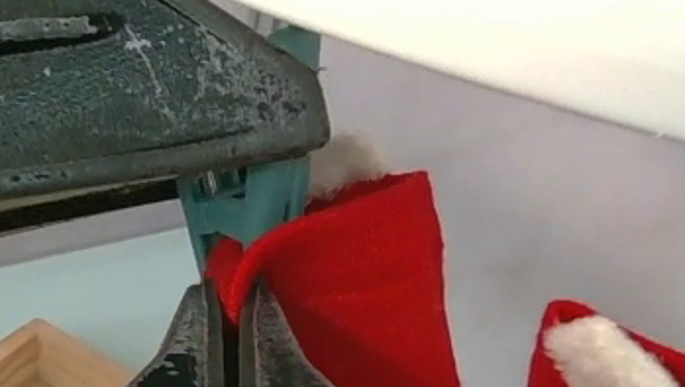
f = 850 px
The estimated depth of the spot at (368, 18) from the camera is 0.116 meters.
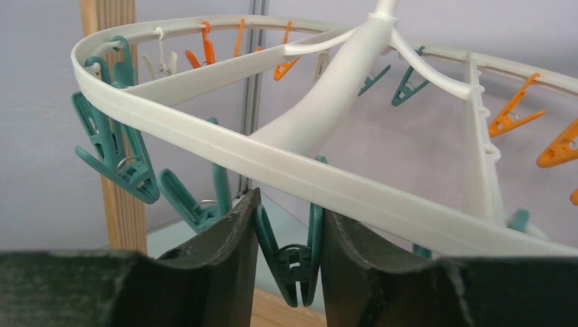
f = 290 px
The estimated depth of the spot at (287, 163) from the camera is 0.105 meters.
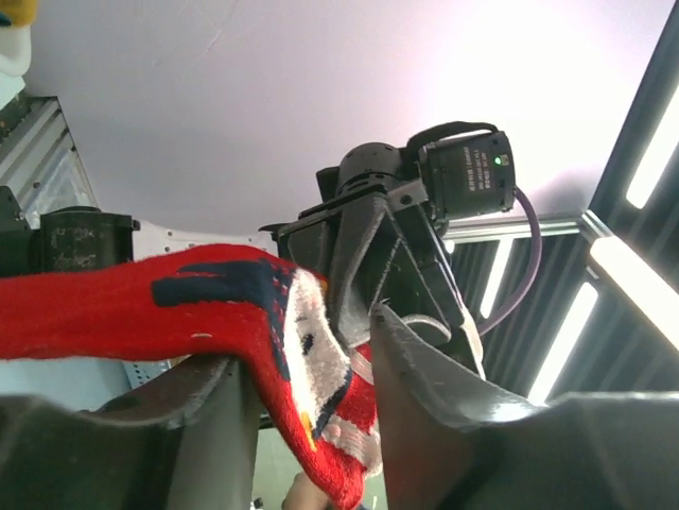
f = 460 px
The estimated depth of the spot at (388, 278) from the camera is 0.238 meters.
